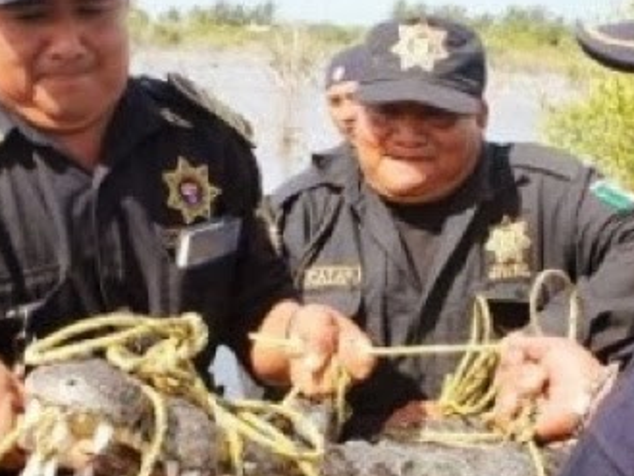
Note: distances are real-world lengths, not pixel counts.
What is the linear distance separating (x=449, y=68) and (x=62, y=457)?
2.37m

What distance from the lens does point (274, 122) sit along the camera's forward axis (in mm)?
19035

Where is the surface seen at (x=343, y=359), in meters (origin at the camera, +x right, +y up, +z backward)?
(0.05, -0.21, -3.50)

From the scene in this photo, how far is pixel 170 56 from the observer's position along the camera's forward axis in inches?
1320

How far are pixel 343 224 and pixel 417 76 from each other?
38 centimetres

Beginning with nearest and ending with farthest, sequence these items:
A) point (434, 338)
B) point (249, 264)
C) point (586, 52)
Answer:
point (586, 52), point (249, 264), point (434, 338)

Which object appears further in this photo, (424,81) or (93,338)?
(424,81)

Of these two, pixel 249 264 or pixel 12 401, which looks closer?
pixel 12 401

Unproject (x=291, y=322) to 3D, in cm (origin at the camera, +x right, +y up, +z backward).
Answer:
(-5, -15, -362)

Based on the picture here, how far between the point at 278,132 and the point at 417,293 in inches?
549

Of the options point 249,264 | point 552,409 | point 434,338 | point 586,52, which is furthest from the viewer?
point 434,338

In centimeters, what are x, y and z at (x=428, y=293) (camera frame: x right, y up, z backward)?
(25, -13, -451)

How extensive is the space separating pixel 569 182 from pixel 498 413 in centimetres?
150

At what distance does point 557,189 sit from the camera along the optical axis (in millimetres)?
4618

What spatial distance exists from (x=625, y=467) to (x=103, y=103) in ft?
5.36

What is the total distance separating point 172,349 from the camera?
2717mm

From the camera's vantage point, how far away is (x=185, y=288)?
3605mm

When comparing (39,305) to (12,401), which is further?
(39,305)

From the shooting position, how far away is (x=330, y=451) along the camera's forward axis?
280 centimetres

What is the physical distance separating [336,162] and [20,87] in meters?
1.49

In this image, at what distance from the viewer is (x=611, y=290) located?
4173mm

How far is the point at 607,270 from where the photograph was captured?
14.0 ft

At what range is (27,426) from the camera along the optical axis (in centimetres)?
252
